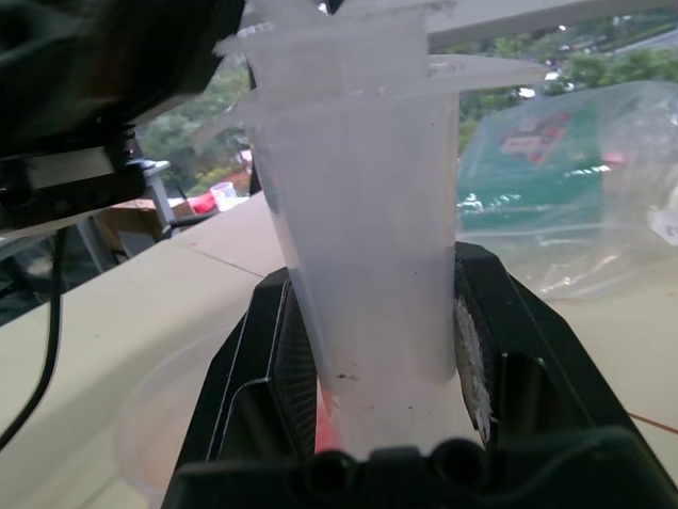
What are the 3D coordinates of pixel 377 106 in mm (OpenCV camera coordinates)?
(6, -22, 63)

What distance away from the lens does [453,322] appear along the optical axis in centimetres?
8.3

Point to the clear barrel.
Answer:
(366, 266)

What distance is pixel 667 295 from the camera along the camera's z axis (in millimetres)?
315

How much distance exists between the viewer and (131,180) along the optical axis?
0.12 m

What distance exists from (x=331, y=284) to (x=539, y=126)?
402 mm

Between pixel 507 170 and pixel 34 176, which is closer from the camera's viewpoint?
pixel 34 176

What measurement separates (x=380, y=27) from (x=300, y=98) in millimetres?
16

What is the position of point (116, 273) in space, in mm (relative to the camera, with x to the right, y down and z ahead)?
(-289, 25, 540)

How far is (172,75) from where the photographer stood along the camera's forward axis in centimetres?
8.3

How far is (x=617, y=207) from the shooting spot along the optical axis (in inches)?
13.06

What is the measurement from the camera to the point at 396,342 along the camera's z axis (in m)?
0.08

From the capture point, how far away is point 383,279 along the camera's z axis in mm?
72

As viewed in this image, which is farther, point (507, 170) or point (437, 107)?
point (507, 170)

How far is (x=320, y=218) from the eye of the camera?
0.07 meters

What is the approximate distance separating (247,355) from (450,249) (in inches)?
1.56

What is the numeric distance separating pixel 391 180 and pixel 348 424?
0.174 feet

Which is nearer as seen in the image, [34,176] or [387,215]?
[387,215]
